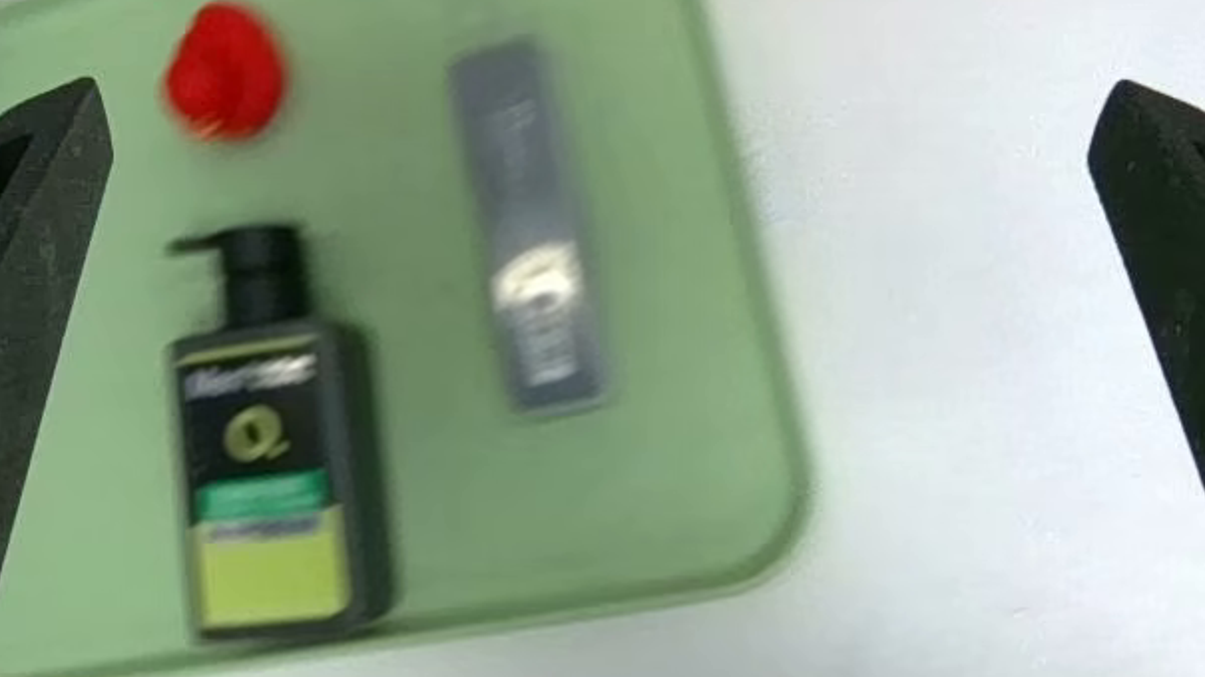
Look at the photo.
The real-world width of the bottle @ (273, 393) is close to 6.5 cm.
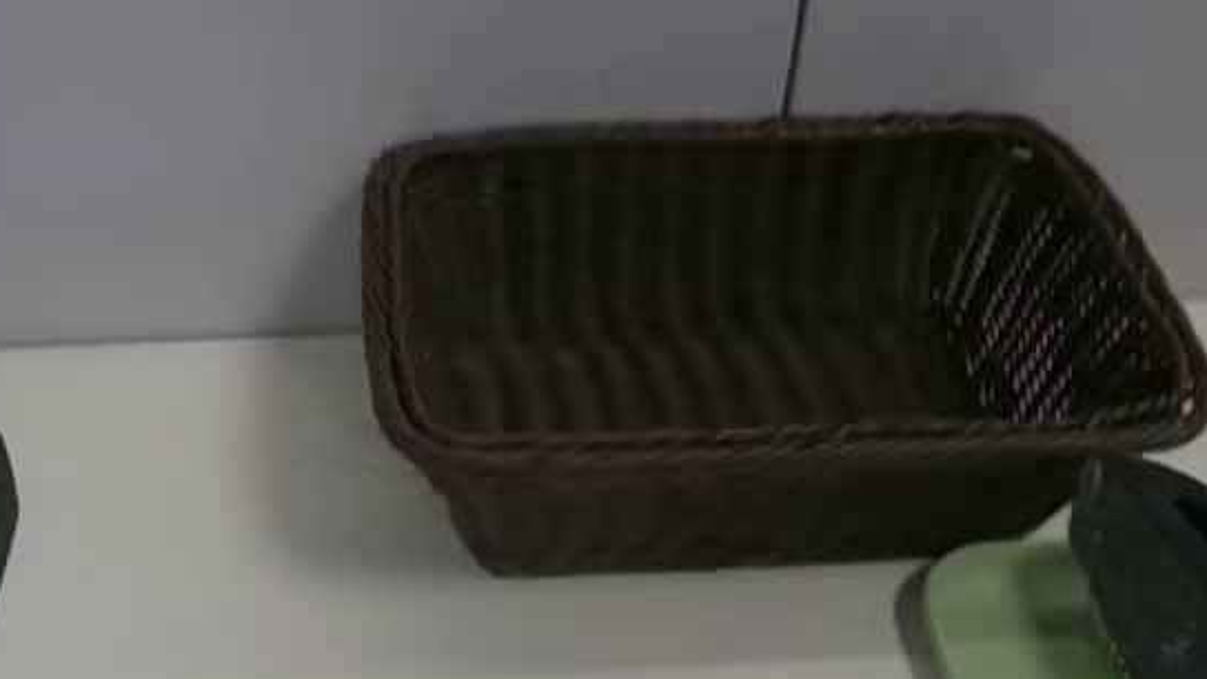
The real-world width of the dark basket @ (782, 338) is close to 18.6 cm.
